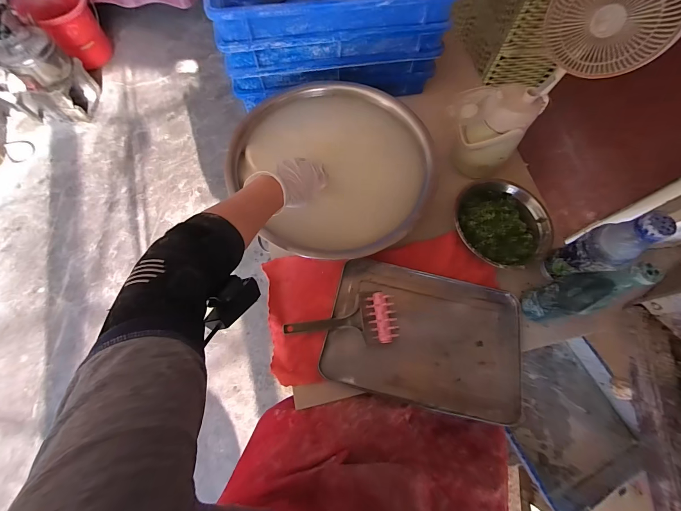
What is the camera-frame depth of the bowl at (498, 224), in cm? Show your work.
Opposite edges: (455, 224), (551, 224)
Physical size parallel to the image plane ≈ 18.9 cm
Size in the image = 551 − 455 = 96 px
Focal length ≈ 300 px
Depth = focal length × physical size / size in the image = 300 × 18.9 / 96 = 59.1 cm
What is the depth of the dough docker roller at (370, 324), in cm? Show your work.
Opposite edges: (284, 325), (396, 338)
Physical size parallel to the image plane ≈ 20.2 cm
Size in the image = √((396 − 284)² + (338 − 325)²) = 113 px
Depth = focal length × physical size / size in the image = 300 × 20.2 / 113 = 53.6 cm
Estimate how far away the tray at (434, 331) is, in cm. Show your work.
Opposite edges: (328, 333), (520, 380)
Physical size parallel to the image plane ≈ 35.9 cm
Size in the image = √((520 − 328)² + (380 − 333)²) = 198 px
Depth = focal length × physical size / size in the image = 300 × 35.9 / 198 = 54.4 cm
